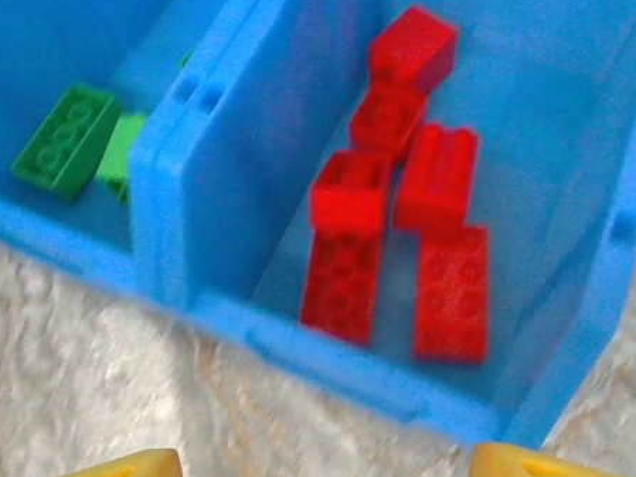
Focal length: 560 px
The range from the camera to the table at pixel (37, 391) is 10.8 inches.
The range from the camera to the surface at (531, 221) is 11.1 inches.
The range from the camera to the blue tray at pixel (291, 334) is 8.4 inches.
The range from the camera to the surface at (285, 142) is 10.0 inches.
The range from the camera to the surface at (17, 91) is 11.4 inches.
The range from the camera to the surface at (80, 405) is 10.6 inches.
